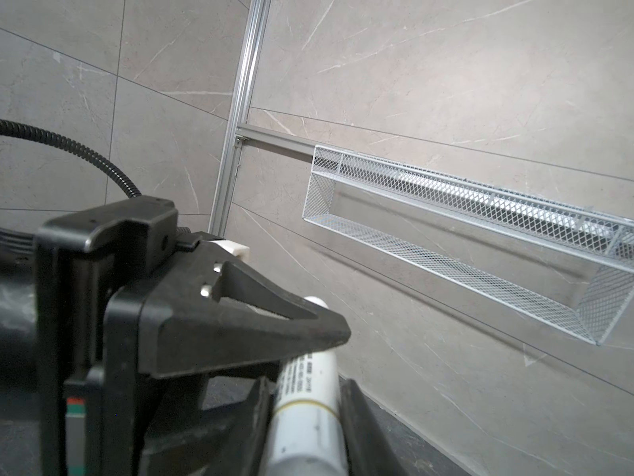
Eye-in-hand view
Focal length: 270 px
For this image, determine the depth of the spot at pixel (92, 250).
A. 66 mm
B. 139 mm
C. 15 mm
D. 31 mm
A. 66 mm
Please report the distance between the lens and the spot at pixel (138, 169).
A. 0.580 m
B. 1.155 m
A. 0.580 m
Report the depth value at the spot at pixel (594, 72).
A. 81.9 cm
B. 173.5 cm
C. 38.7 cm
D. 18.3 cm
C. 38.7 cm
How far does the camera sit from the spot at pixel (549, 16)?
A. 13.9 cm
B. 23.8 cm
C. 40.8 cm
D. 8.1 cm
C. 40.8 cm
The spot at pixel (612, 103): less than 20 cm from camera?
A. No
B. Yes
A. No
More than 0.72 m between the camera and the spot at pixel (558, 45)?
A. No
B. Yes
A. No
